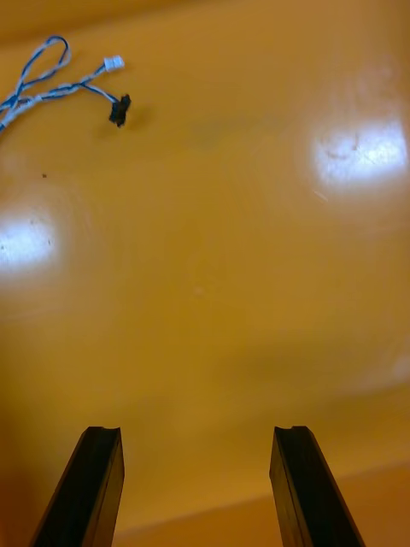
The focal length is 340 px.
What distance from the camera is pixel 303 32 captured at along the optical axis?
0.17 m

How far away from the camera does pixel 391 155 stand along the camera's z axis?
0.17 meters

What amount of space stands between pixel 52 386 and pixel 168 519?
10.0cm

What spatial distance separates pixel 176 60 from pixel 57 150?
76 mm

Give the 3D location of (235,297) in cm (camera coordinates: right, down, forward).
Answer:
(2.0, 1.3, 17.9)

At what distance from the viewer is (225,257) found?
0.18 meters

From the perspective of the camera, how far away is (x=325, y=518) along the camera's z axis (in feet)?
0.24

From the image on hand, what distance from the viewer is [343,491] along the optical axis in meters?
0.18

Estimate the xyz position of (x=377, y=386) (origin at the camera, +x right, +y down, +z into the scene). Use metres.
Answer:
(0.100, 0.063, 0.186)

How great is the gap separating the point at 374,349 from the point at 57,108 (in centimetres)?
21.0

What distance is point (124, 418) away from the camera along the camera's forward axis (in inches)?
7.22

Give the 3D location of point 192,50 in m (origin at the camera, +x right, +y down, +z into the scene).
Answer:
(-0.003, -0.112, 0.169)

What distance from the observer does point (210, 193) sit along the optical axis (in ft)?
0.57

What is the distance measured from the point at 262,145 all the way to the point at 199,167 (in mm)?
34

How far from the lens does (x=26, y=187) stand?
0.564ft

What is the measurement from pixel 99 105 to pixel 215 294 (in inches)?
4.46

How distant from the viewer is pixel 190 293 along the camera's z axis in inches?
7.02

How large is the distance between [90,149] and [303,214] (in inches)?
4.51
